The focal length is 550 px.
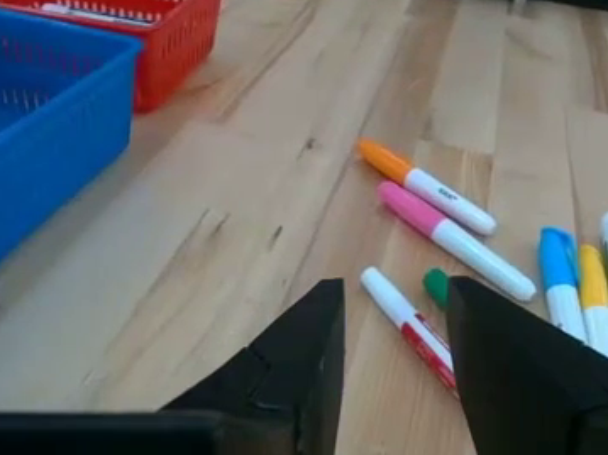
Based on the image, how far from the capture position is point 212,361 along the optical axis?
0.666 ft

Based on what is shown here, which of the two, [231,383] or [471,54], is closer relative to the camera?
[231,383]

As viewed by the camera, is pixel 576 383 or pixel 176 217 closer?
pixel 576 383

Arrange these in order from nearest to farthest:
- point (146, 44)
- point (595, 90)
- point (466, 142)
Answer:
point (146, 44)
point (466, 142)
point (595, 90)

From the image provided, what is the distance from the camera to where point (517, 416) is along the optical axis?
0.241 ft

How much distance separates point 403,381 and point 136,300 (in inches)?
4.27

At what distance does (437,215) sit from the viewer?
25.1 cm

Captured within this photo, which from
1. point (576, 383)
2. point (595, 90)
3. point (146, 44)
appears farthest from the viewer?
point (595, 90)

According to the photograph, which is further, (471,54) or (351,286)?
(471,54)

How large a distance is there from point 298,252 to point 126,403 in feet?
0.304

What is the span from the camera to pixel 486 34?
43.8cm

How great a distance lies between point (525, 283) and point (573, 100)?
7.80 inches

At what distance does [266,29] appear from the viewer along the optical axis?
0.426m

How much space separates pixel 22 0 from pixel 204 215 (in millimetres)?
243

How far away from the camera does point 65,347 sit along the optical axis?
0.207 meters

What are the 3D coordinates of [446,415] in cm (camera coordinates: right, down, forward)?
(4.9, 6.5, 18.8)

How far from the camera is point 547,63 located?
400 millimetres

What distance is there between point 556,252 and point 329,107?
167 mm

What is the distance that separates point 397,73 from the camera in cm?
37.9

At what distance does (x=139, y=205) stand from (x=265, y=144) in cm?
7.8

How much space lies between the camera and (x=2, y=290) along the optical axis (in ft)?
0.742

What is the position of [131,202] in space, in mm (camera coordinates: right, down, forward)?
(-81, -12, 268)

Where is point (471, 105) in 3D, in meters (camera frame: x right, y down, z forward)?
(0.110, -0.080, 0.348)
